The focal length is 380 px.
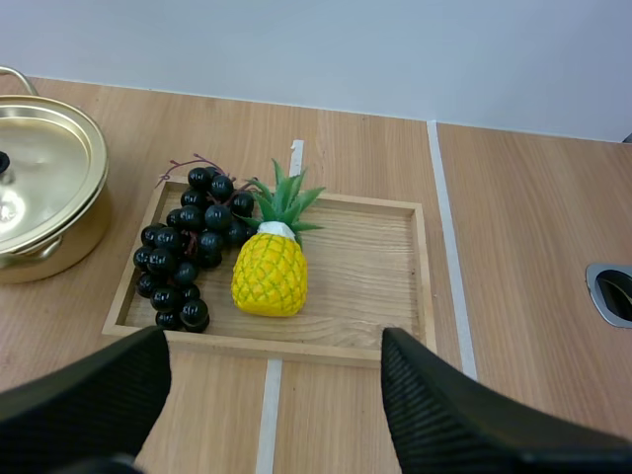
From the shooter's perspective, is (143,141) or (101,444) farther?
(143,141)

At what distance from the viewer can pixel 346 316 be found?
331 mm

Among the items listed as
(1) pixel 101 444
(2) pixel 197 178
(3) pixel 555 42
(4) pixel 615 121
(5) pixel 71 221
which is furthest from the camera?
(4) pixel 615 121

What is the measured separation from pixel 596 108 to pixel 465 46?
192mm

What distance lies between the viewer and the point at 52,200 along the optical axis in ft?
0.953

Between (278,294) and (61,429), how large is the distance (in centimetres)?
21.3

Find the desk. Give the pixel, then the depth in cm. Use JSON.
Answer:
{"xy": [523, 247], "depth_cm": 39.6}

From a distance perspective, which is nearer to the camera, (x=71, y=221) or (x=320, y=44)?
(x=71, y=221)

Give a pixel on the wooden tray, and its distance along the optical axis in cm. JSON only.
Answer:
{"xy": [381, 286], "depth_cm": 34.8}

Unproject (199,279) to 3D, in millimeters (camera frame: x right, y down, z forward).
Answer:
(-104, 34, 334)

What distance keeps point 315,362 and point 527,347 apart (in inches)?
7.56

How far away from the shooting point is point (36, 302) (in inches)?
12.56

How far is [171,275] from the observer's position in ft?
0.959

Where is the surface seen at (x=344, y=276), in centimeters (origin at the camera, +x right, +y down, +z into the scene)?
(2.3, 3.2, 35.0)

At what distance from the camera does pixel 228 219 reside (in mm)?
311

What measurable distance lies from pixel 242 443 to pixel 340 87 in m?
0.380

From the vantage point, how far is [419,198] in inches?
16.37

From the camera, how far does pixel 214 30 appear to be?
0.396 metres

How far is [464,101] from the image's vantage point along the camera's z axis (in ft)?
1.495

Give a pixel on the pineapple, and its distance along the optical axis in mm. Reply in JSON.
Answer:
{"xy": [270, 277], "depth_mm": 281}
